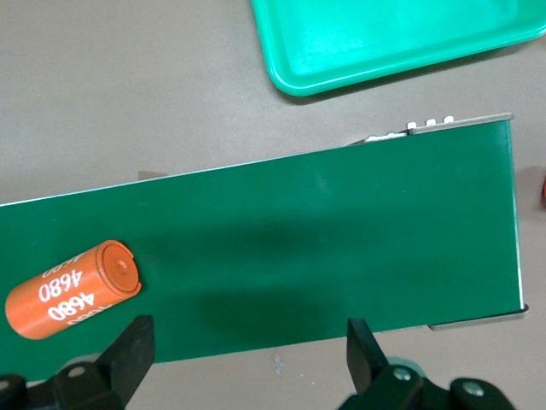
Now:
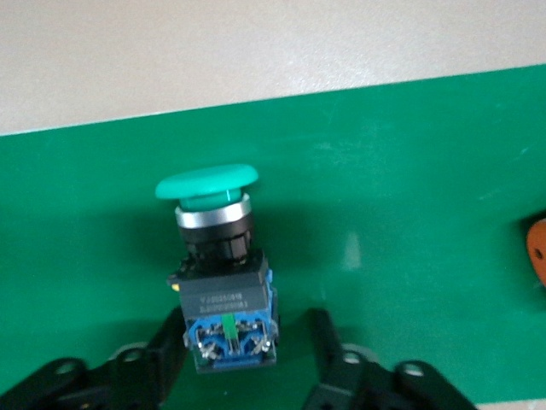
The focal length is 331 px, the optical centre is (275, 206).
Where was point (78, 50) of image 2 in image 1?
out of view
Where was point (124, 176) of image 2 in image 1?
out of view
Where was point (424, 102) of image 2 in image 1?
[116, 199]
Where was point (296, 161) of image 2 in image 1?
[54, 232]
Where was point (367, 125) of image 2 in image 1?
[88, 211]
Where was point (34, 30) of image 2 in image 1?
out of view
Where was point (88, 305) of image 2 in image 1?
out of view
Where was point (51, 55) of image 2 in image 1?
out of view
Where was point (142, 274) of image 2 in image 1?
out of view
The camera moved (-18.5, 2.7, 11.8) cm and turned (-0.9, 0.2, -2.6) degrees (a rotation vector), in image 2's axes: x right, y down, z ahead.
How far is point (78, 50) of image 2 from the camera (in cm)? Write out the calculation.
Match in image 1: out of view, so can't triangulate
Estimated depth ≈ 20.6 cm
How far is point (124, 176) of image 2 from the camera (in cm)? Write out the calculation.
Match in image 1: out of view, so can't triangulate
Estimated depth ≈ 14.1 cm
